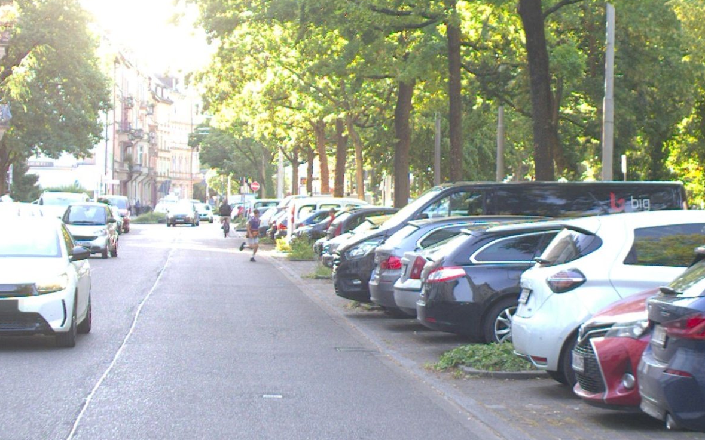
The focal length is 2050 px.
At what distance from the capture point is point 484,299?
2184 cm

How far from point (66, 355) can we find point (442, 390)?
4.99m

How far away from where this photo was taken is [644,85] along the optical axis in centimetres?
6586

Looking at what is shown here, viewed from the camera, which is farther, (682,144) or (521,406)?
(682,144)

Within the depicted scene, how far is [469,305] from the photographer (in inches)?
860

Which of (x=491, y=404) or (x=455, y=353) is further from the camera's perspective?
(x=455, y=353)

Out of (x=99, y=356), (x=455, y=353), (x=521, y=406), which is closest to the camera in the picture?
(x=521, y=406)

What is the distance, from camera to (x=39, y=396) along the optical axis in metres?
16.8

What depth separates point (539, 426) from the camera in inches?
594

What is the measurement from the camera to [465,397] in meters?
17.7

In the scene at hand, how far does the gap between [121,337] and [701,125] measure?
54498 millimetres

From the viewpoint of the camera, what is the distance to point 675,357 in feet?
40.6

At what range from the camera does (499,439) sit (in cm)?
1440

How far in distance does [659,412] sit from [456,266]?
936 cm

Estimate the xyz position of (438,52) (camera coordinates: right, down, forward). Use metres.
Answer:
(2.20, -4.27, 52.64)

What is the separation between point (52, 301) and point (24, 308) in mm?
308

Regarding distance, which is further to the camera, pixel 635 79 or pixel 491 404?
pixel 635 79

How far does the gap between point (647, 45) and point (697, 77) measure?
3.79 m

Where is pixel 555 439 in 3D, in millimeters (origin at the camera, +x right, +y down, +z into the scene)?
(1408, 1518, 14236)

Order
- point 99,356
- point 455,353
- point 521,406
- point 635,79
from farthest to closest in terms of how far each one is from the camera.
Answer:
1. point 635,79
2. point 455,353
3. point 99,356
4. point 521,406

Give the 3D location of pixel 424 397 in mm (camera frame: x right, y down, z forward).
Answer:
(628, 1528, 17749)

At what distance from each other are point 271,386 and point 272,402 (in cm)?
150

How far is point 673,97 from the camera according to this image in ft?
219
